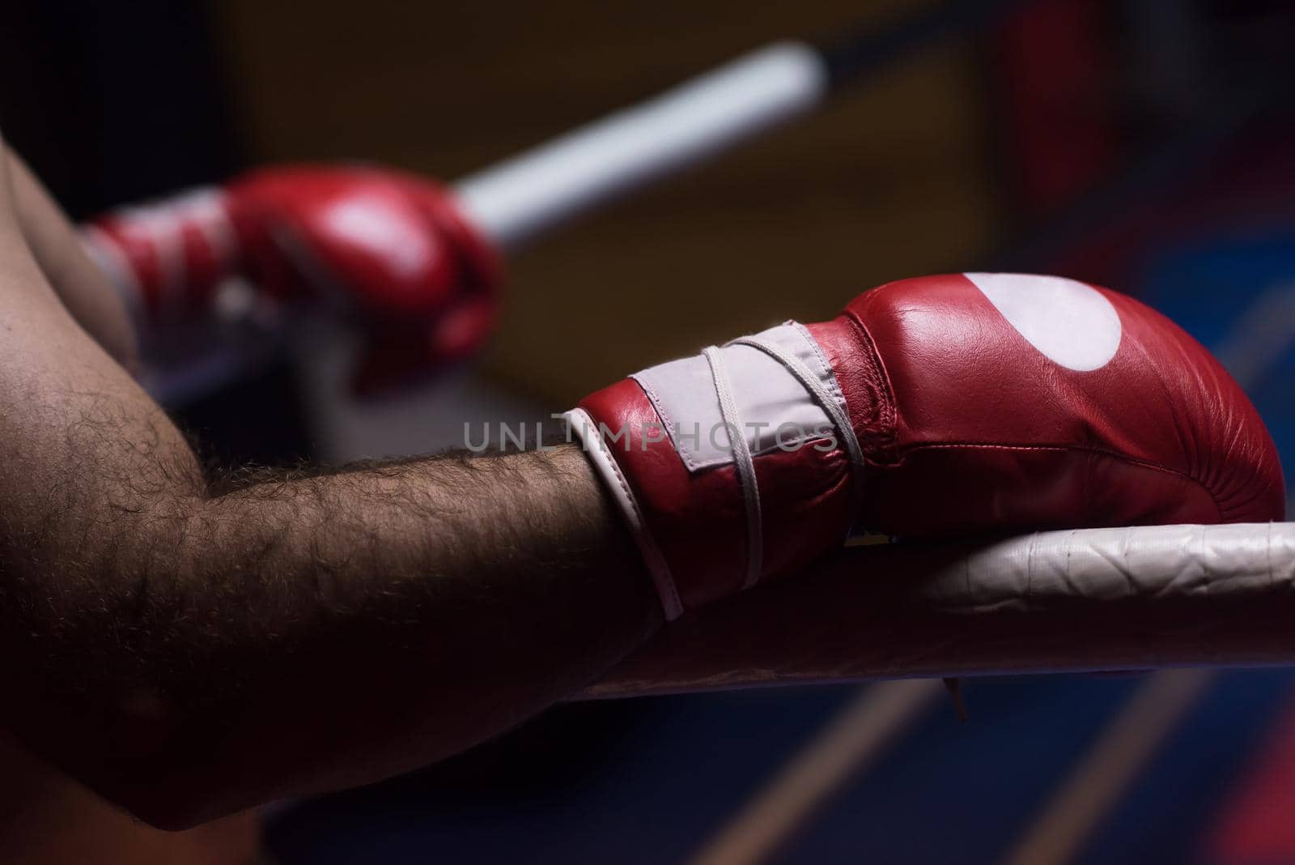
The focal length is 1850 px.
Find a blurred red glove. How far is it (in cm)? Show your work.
Pixel: (317, 259)
Edges: (88, 228), (496, 283)
Apparent size = sqrt((496 - 88)^2 + (283 - 228)^2) = 412 px
True size: about 29.5 cm
Depth = focal length * true size / apparent size = 1850 * 29.5 / 412 = 132.5 cm
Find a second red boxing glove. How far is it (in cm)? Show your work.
Pixel: (926, 429)
Edges: (595, 465), (1247, 403)
Apparent size = sqrt((1247 - 595)^2 + (465 - 403)^2) = 655 px
True size: about 23.7 cm
Depth = focal length * true size / apparent size = 1850 * 23.7 / 655 = 66.9 cm
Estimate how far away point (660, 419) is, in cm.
66.6
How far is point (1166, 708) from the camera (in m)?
1.295
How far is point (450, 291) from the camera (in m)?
1.333
